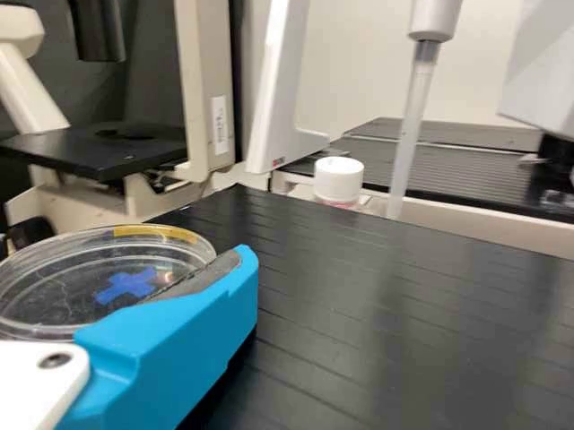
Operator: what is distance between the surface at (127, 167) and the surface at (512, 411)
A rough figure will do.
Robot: about 35 centimetres
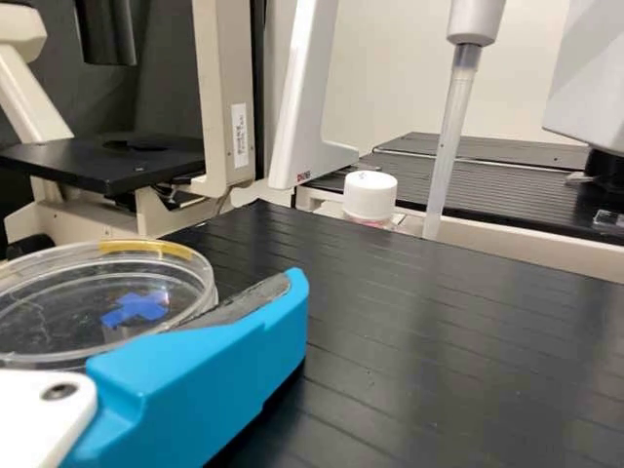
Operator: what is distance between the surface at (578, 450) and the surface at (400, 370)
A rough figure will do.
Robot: about 6 centimetres
